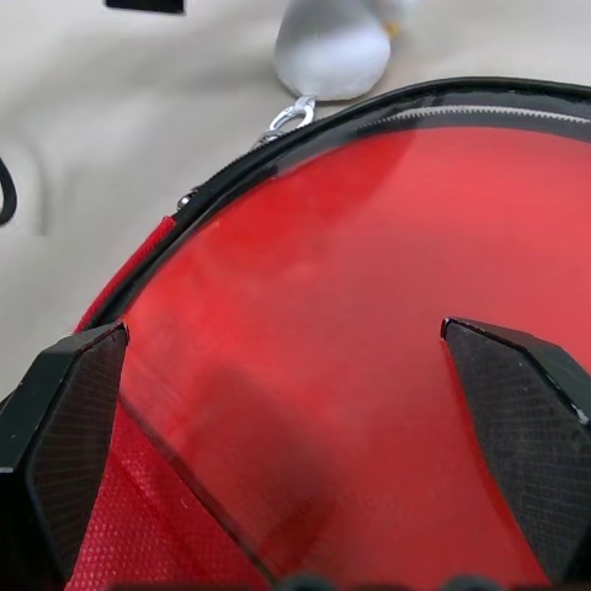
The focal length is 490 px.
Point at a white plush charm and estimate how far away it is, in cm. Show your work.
Pixel: (333, 48)
Edges: (276, 50), (389, 50)
Size in pixels = 389 − 276 = 113 px
Actual size ≈ 4.8 cm
Depth = focal length × actual size / size in pixels = 490 × 4.8 / 113 = 20.8 cm
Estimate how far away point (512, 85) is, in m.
0.150
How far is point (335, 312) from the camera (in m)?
0.119
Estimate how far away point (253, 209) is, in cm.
14.8
